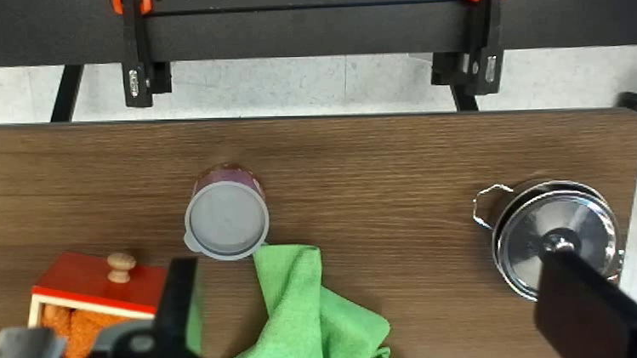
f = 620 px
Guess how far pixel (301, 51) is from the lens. about 51.4 cm
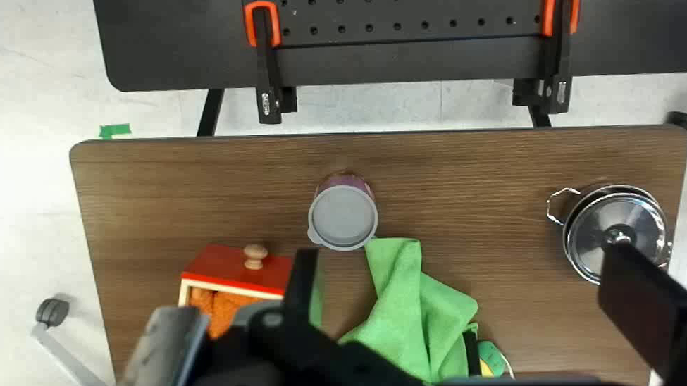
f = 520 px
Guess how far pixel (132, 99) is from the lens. about 123.3 cm
